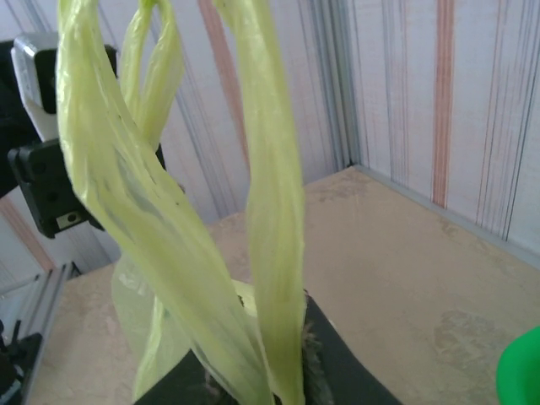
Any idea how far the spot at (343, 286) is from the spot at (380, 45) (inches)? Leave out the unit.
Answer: 18.3
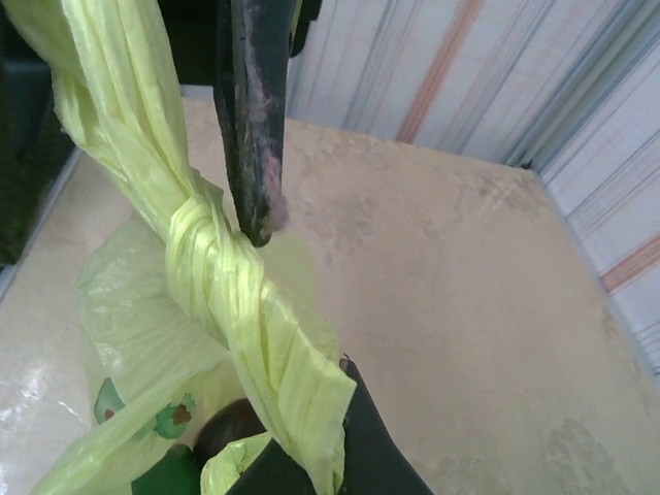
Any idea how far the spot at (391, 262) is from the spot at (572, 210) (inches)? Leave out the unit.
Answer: 16.0
